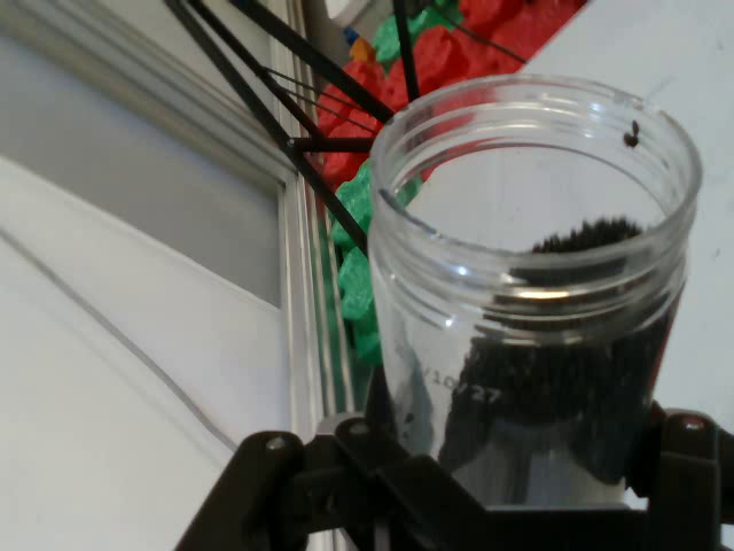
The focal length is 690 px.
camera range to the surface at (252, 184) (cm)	104.7
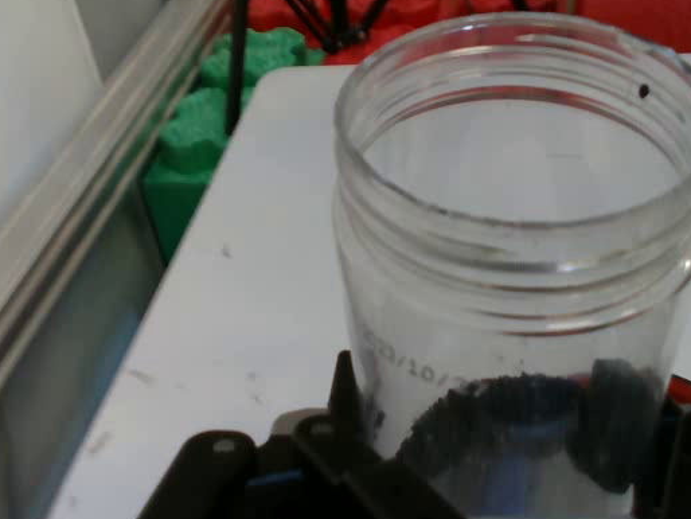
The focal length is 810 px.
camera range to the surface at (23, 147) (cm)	77.0
